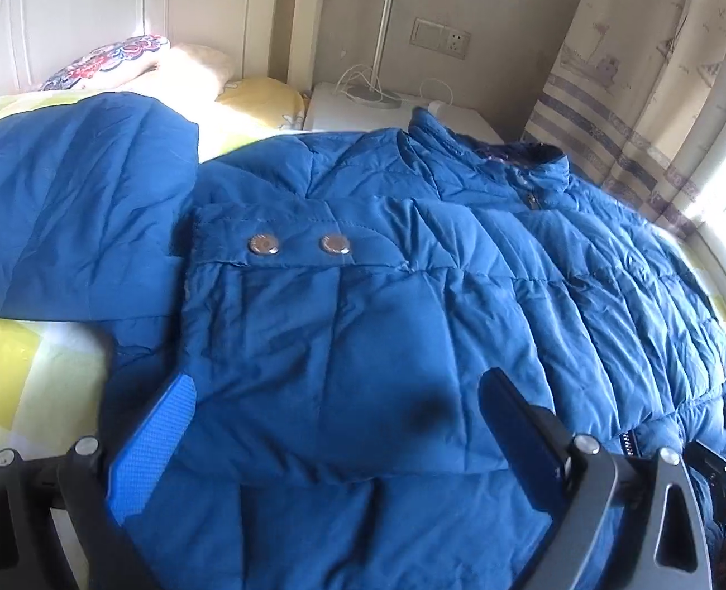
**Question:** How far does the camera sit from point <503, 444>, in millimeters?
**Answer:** About 94 millimeters

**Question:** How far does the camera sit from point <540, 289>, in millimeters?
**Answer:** About 174 millimeters

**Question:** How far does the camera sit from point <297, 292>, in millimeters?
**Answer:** About 131 millimeters

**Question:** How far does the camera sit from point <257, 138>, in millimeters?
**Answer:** About 280 millimeters

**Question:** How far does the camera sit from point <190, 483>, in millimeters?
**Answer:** About 98 millimeters

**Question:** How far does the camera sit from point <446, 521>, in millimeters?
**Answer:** About 107 millimeters

